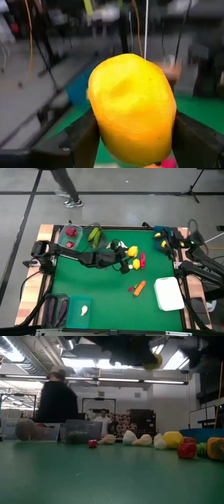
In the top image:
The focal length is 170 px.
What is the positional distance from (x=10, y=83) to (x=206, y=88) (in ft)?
8.771

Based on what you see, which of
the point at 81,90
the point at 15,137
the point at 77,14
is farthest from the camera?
the point at 77,14

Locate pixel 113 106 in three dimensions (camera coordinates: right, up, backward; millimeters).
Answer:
(1, -11, -81)

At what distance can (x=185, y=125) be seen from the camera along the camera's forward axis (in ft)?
0.262

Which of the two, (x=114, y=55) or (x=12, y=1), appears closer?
(x=12, y=1)

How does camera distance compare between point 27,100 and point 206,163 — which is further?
point 27,100

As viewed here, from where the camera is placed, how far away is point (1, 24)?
3381 millimetres

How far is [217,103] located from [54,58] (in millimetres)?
2583

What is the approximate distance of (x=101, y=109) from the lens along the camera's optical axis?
8.4 centimetres

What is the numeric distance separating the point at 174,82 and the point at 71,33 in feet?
9.759

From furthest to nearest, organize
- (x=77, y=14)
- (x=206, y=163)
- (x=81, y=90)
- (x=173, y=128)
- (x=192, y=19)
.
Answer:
(x=77, y=14)
(x=192, y=19)
(x=81, y=90)
(x=173, y=128)
(x=206, y=163)

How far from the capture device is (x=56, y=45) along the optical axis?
3.379m

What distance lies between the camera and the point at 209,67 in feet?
1.343

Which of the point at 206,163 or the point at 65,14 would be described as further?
the point at 65,14

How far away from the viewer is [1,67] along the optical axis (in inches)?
120.83

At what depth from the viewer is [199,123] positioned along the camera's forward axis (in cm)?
8.0

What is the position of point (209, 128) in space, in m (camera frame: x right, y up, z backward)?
(0.044, -0.020, -0.075)

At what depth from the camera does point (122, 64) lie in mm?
86

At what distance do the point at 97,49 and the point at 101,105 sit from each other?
111.31 inches

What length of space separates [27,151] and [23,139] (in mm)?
1766

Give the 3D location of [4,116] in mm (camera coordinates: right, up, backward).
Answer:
(-1147, -350, -1893)

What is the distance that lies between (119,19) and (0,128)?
1622 millimetres

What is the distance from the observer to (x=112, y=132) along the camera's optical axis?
3.25 inches
